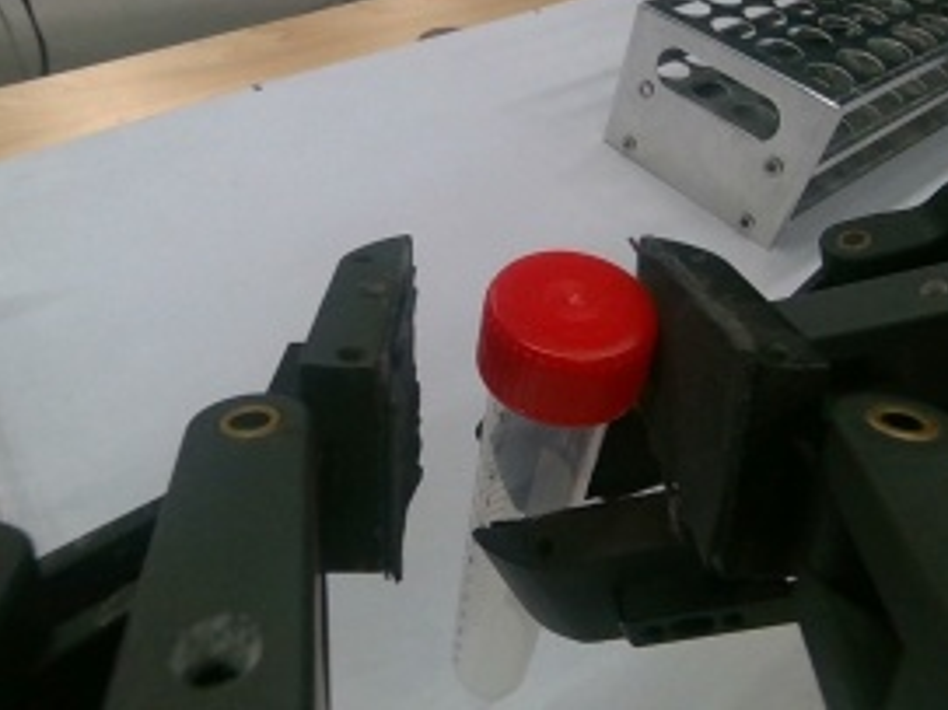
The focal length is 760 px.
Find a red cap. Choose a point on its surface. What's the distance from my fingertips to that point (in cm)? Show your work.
Where the fingertips would meet: at (514, 303), depth ≈ 11.2 cm
Red cap: at (568, 330), depth ≈ 9.1 cm
Ahead = object depth - fingertip depth = 9.1 - 11.2 = -2.1 cm
Right of the fingertips ≈ 0.5 cm
Down from the fingertips ≈ 0.3 cm
Total distance = √(ahead² + right² + down²) = √((-2.1)² + 0.5² + 0.3²) = 2.2 cm
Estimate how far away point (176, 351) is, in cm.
26.9
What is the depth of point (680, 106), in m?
0.34
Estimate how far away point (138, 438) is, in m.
0.24
